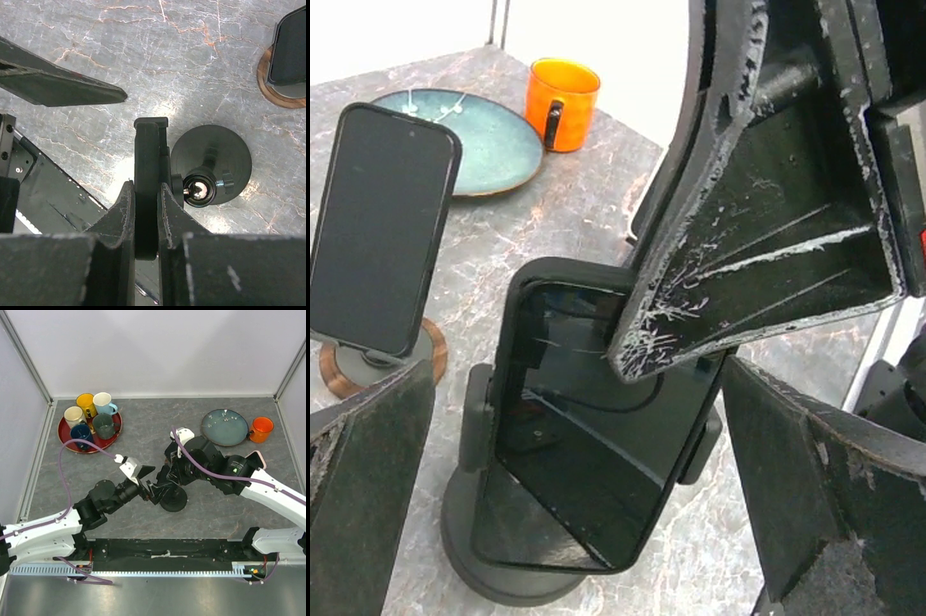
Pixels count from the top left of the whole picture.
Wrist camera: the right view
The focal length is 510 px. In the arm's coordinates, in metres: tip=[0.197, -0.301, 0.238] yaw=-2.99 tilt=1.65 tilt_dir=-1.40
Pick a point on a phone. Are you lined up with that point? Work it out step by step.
Phone: pixel (579, 449)
Going straight down, the gripper lands at: (563, 415)
Gap right in the picture ~ 0.009 m
Gap up in the picture ~ -0.002 m
Picture right, in the arm's axes = (cos(yaw), sin(yaw)) = (cos(-2.99), sin(-2.99)) = (-0.989, -0.151)
Picture up, in the arm's axes = (-sin(yaw), cos(yaw)) = (0.151, -0.989)
Move = gap right * picture right + gap up * picture up = 0.009 * (-0.989, -0.151) + (-0.002) * (0.151, -0.989) = (-0.009, 0.001) m
Goal = tip + move = (0.197, -0.301) + (-0.009, 0.001) = (0.188, -0.300) m
Length of the move = sqrt((-0.009)**2 + 0.001**2) = 0.009 m
Lined up (within 0.02 m)? 0.009 < 0.02, so yes
